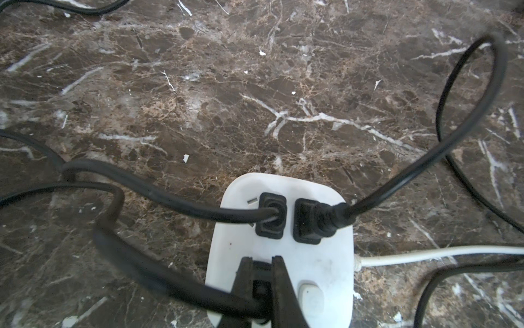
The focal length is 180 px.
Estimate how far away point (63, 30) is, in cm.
18.6
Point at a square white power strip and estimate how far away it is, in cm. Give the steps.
Location: (321, 269)
Edges: (213, 236), (353, 262)
Apparent size = sqrt((353 - 213)^2 + (262 - 236)^2) = 142 px
Actual size: about 9.4 cm
Distance = focal length * actual size / apparent size = 180 * 9.4 / 142 = 11.9 cm
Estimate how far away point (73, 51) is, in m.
0.180
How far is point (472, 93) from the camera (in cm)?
22.4
